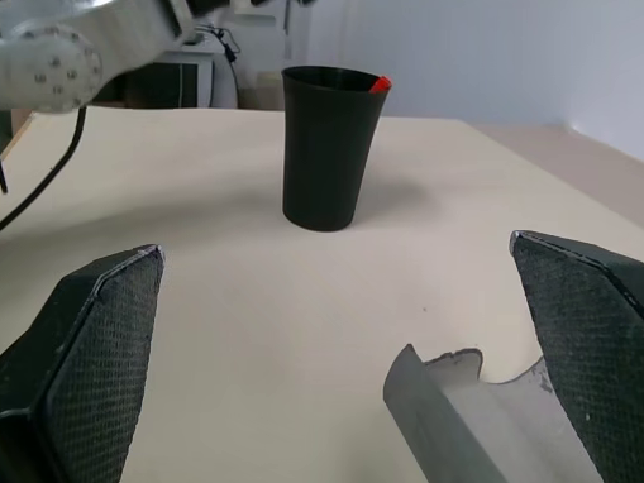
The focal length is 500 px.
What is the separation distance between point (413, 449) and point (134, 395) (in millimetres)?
175

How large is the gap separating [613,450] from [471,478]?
0.137 metres

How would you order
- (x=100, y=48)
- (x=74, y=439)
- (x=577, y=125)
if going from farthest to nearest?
(x=577, y=125) → (x=100, y=48) → (x=74, y=439)

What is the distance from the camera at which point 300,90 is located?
33.3 cm

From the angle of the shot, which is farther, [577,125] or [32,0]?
[577,125]

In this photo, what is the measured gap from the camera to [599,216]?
496 mm

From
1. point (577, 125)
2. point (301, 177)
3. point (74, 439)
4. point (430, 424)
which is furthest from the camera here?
point (577, 125)

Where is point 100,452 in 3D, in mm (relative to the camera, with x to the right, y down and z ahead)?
(-30, 29, 67)

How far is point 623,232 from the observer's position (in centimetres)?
47.1

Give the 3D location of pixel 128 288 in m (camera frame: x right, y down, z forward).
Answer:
(-0.031, 0.008, 0.080)

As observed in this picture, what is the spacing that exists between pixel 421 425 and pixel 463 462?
26 millimetres

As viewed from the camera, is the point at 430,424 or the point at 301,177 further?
the point at 301,177

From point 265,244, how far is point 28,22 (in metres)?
0.203

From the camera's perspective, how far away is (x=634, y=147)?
70.6 cm

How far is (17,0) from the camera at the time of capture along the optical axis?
0.262 m

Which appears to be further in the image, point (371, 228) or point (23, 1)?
point (371, 228)

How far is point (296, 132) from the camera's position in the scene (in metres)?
0.358

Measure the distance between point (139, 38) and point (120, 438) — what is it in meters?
0.274

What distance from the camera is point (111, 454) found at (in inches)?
2.81

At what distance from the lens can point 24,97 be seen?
0.269m

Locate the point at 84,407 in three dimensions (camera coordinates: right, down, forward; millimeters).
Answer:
(-31, 21, 63)

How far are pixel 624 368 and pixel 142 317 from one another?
0.075 metres

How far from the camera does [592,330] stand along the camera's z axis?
7.9 cm
